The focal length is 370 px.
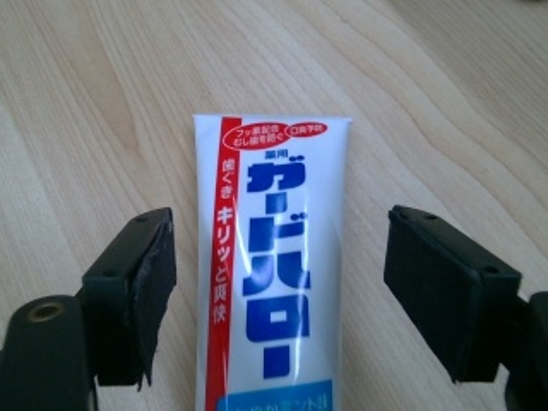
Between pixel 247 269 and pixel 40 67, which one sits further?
pixel 40 67

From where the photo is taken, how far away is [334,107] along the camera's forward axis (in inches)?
6.36

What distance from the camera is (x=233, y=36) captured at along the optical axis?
16.9 centimetres

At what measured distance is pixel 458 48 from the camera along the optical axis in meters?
0.17

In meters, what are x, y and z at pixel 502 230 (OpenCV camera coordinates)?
(0.089, 0.010, 0.151)

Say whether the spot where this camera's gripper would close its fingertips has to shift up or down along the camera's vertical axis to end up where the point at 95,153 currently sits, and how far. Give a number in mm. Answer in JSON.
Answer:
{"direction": "up", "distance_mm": 28}

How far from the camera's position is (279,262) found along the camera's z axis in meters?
0.11

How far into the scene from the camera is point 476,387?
133mm

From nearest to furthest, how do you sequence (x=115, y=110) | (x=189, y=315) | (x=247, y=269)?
(x=247, y=269), (x=189, y=315), (x=115, y=110)

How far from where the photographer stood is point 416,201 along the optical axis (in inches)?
5.98

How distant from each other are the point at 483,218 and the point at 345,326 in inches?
2.77

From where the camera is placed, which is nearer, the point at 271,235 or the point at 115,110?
the point at 271,235

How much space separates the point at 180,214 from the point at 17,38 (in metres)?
0.12

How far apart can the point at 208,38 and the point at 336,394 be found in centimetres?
15.1

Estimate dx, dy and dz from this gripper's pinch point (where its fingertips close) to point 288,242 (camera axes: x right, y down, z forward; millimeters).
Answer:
(3, 5, 1)

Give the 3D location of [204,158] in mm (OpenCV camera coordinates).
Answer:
(-25, -17, 130)

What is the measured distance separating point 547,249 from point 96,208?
0.17 metres

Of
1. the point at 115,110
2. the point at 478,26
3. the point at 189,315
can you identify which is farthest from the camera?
the point at 478,26

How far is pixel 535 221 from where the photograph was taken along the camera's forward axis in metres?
0.15

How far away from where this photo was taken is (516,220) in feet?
0.50

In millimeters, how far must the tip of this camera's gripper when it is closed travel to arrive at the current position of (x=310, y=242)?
11

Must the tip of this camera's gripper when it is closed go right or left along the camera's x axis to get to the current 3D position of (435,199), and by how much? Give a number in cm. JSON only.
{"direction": "right", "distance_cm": 6.3}

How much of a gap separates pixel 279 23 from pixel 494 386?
167 mm

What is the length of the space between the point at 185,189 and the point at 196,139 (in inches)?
0.83

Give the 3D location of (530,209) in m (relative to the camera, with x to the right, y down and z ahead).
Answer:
(0.102, 0.002, 0.154)

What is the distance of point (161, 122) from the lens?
154 millimetres

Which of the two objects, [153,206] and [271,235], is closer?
[271,235]
